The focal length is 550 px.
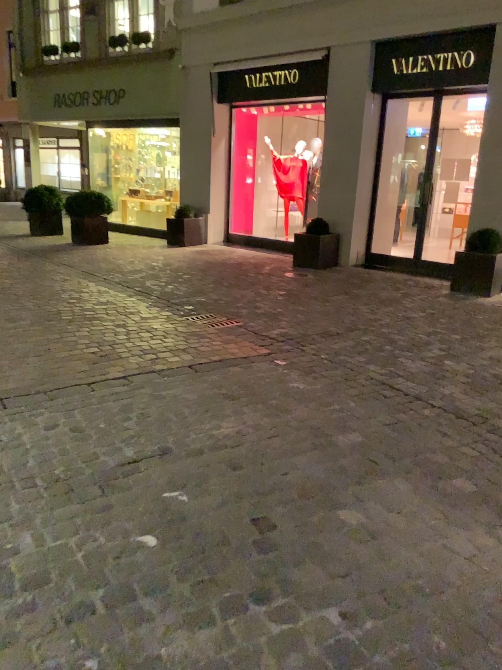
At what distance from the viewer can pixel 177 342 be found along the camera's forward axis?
430cm

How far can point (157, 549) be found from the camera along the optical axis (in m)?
1.89

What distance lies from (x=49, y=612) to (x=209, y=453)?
42.7 inches

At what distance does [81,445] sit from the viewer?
8.58ft

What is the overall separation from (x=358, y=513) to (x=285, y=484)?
1.10 ft

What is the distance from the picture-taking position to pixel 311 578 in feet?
5.85

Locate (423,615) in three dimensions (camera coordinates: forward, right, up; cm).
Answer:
(165, 52, -86)

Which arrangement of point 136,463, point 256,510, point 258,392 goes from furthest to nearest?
point 258,392 > point 136,463 > point 256,510

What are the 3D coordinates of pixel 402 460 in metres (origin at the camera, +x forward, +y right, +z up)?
(2.62, 0.72, -0.63)

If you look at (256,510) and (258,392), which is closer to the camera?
(256,510)

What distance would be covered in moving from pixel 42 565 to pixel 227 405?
149 centimetres

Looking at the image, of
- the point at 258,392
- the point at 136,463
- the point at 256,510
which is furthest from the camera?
the point at 258,392

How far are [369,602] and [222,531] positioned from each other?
1.86ft

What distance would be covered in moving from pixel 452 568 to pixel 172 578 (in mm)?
940

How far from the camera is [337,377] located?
372 centimetres

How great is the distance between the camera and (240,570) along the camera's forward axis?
1806 millimetres

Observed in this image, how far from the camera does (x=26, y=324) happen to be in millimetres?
4562

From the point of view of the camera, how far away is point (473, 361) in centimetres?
422

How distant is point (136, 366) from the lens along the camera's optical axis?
3727 millimetres

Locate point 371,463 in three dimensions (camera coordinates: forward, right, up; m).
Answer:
(2.57, 0.56, -0.63)

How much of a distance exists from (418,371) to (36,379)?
2.57 m

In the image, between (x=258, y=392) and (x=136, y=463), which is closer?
(x=136, y=463)
